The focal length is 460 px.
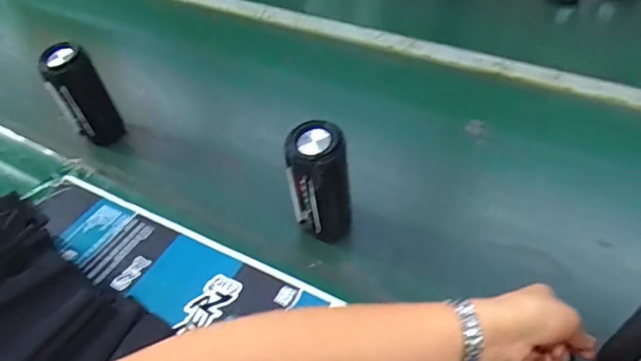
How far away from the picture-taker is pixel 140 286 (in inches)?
19.81

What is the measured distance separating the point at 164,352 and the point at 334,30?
73.0cm

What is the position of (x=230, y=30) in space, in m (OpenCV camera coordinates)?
(-0.172, -0.289, 0.887)

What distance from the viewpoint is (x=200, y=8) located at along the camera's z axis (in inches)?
36.95

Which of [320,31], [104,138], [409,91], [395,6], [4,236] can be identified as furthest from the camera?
[395,6]

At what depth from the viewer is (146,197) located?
1.987 ft

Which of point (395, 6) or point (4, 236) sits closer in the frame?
point (4, 236)

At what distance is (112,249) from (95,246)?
0.02m

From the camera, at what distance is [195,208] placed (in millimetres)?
608

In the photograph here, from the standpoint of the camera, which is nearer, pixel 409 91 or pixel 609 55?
pixel 409 91

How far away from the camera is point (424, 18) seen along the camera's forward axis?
1.40 metres

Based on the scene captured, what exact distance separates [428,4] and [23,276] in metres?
1.25

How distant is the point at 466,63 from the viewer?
0.78 m

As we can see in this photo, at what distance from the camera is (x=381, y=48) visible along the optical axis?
2.677 ft

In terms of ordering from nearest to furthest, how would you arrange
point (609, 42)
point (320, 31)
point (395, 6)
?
point (320, 31) < point (609, 42) < point (395, 6)

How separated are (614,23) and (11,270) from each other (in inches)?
44.49

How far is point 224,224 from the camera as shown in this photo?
1.933 feet

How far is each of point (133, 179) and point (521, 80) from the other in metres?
0.61

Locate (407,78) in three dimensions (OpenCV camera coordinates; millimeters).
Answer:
(142, -167, 755)

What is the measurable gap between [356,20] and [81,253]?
120.7cm

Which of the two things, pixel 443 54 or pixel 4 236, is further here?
pixel 443 54

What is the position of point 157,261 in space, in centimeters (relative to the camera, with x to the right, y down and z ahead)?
(-18.6, 9.2, 52.6)

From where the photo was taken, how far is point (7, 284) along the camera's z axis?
43.1 cm
